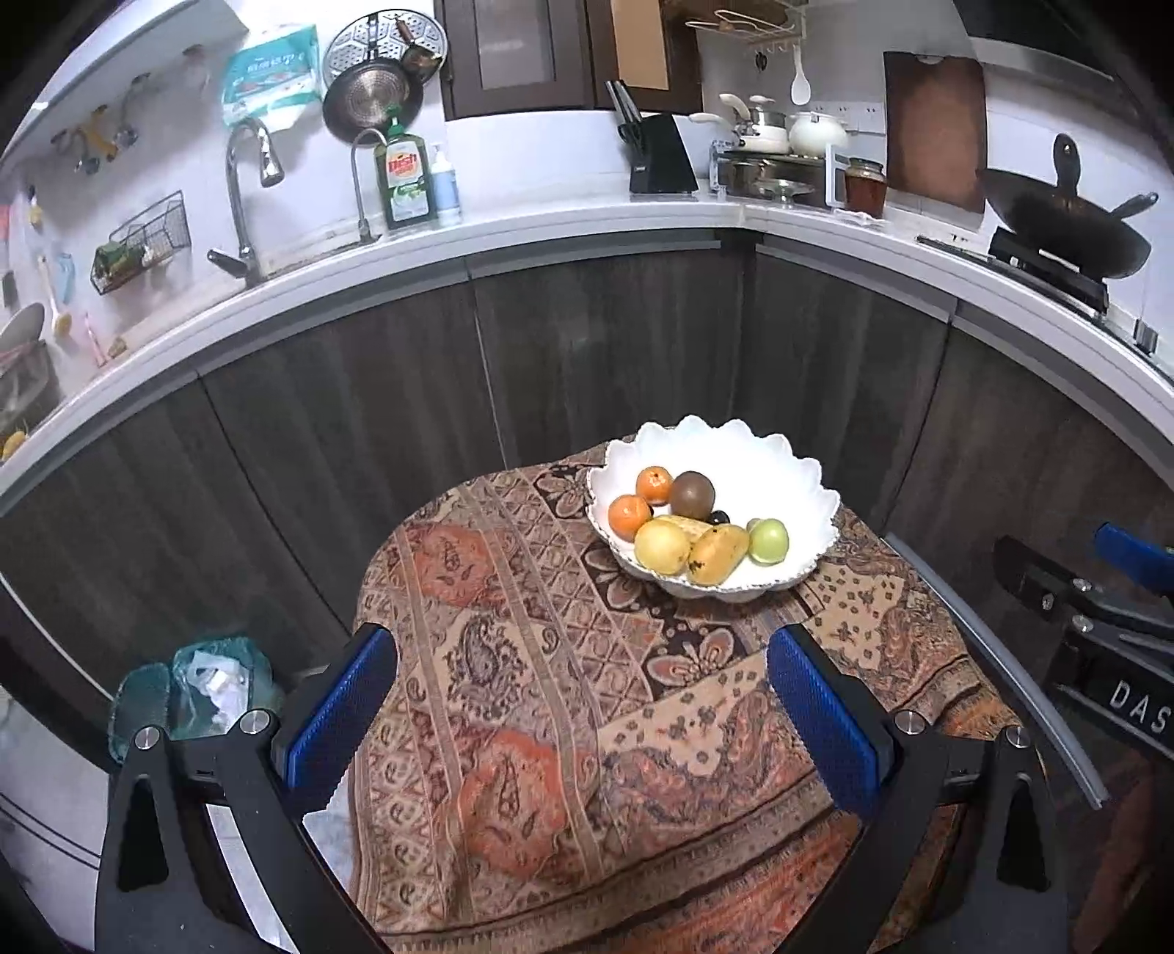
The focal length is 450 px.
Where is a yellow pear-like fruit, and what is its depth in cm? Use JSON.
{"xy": [662, 545], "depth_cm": 43.6}
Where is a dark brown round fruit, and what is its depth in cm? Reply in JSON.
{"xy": [693, 494], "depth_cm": 48.9}
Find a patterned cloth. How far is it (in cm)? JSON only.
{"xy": [527, 705], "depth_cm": 36.6}
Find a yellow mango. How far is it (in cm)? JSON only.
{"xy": [717, 555], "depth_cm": 42.6}
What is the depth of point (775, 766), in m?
0.300
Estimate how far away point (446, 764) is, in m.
0.323
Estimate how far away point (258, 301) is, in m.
0.405
